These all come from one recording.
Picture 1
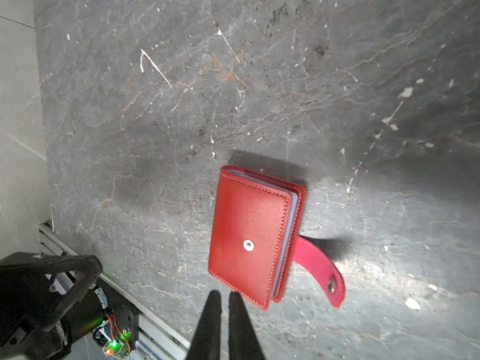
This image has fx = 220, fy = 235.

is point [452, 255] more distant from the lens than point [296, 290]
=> No.
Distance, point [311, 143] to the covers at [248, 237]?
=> 9 centimetres.
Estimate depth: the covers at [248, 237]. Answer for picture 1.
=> 19 centimetres.
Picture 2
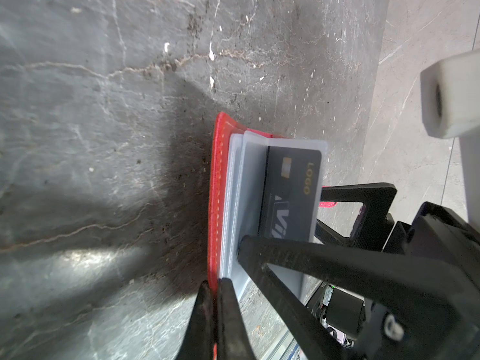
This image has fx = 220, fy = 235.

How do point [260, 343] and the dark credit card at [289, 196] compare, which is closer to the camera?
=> The dark credit card at [289, 196].
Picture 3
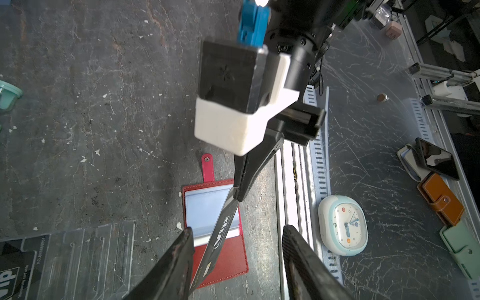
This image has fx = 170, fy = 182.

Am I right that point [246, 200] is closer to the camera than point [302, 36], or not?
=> No.
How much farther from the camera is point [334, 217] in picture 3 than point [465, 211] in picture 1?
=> 20 centimetres.
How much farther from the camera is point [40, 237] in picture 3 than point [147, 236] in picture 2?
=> 11 centimetres.
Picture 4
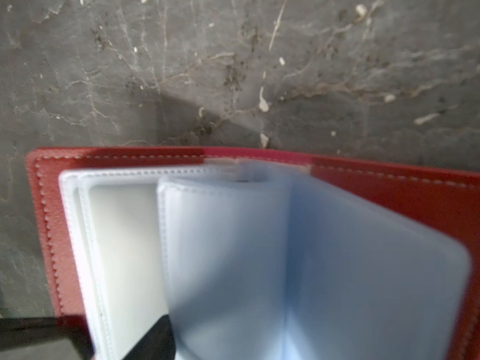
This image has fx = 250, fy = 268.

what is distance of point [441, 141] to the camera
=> 7 centimetres.
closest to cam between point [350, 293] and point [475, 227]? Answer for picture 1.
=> Point [475, 227].
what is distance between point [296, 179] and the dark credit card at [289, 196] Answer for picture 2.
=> 1 centimetre.
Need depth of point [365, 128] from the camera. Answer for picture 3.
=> 46 centimetres.
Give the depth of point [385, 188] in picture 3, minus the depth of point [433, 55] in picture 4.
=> 35 centimetres.
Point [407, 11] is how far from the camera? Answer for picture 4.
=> 7 centimetres.
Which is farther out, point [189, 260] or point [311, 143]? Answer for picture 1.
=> Point [189, 260].
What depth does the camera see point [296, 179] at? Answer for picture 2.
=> 13 centimetres.
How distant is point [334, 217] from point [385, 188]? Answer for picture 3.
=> 20 centimetres.
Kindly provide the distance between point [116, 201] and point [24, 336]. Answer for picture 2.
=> 5 centimetres.
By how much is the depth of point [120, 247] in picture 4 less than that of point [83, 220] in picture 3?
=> 19 centimetres.
